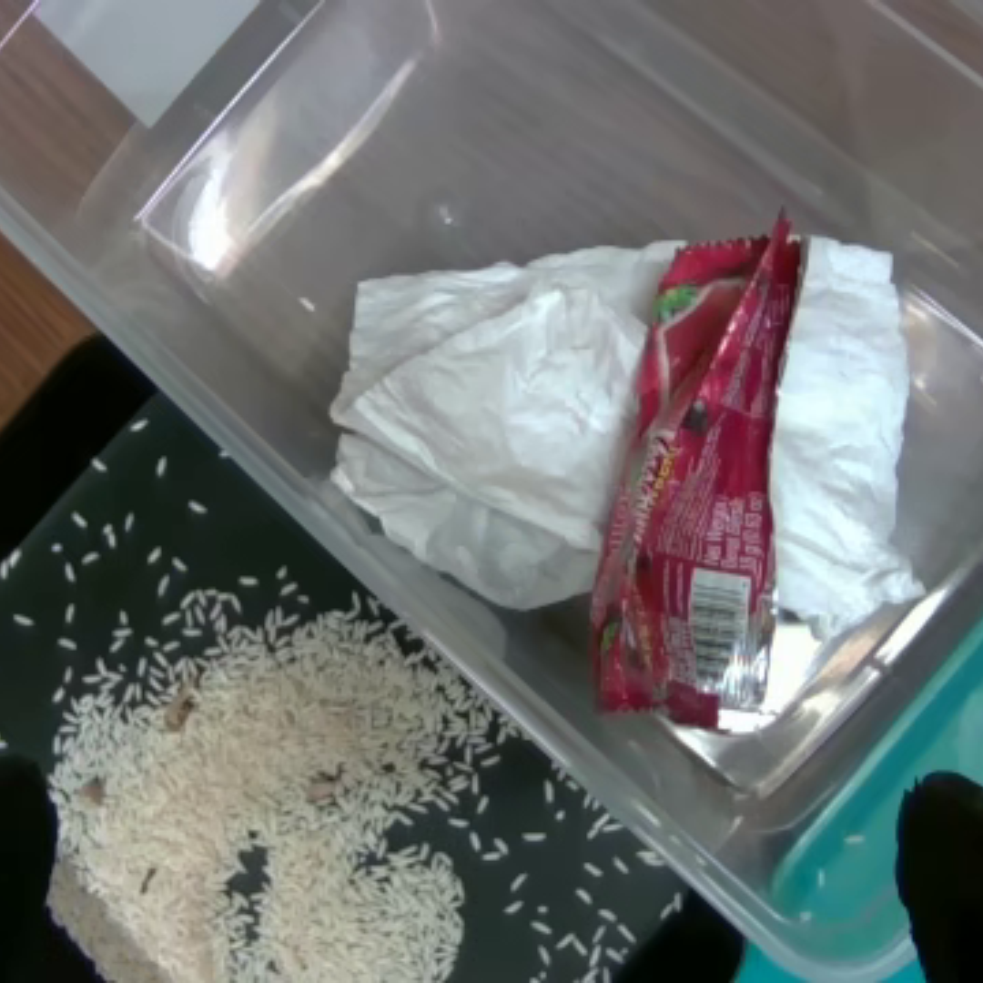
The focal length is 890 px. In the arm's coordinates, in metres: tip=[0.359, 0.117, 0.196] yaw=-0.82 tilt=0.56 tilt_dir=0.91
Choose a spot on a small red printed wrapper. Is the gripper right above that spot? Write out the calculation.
Small red printed wrapper: at (681, 615)
Where the gripper would land: (520, 693)
Gap right in the picture ≈ 0.040 m
Gap up in the picture ≈ 0.016 m
Picture right, in the arm's axes = (cos(yaw), sin(yaw)) = (cos(-0.82), sin(-0.82)) = (0.682, -0.731)
Picture up, in the arm's axes = (-sin(yaw), cos(yaw)) = (0.731, 0.682)
Move = gap right × picture right + gap up × picture up = 0.040 × (0.682, -0.731) + 0.016 × (0.731, 0.682) = (0.039, -0.018) m
Target = tip + move = (0.359, 0.117) + (0.039, -0.018) = (0.398, 0.099) m
Distance to move = √(0.039² + (-0.018)²) = 0.043 m
Lined up (within 0.02 m)? 0.043 ≥ 0.02, so no
